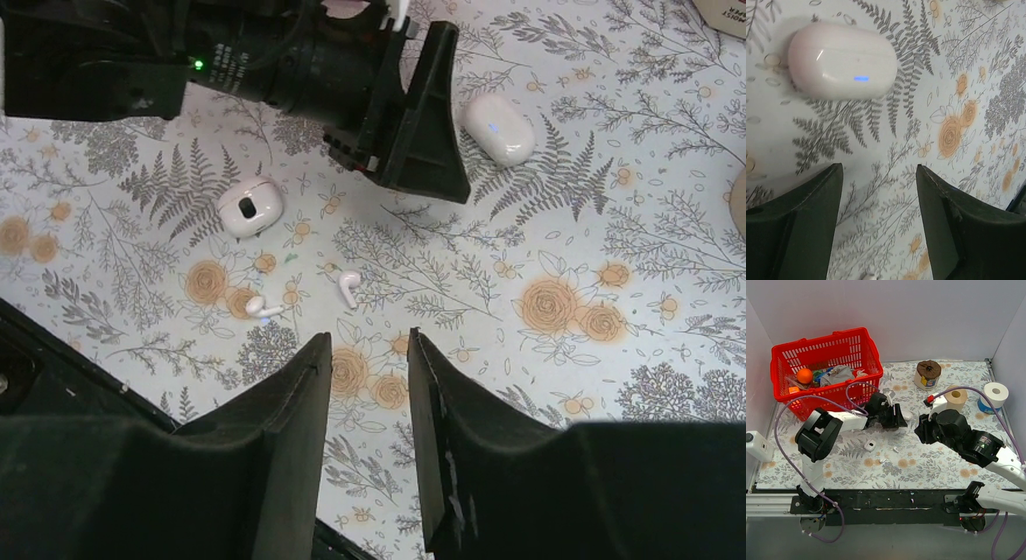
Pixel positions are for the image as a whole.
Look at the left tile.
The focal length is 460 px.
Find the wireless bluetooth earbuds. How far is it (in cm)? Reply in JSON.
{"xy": [347, 287], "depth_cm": 37.7}
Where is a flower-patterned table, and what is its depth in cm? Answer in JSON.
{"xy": [653, 233], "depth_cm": 35.5}
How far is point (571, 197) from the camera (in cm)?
36.9
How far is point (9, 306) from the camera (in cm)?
43.4
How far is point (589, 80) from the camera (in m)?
0.383
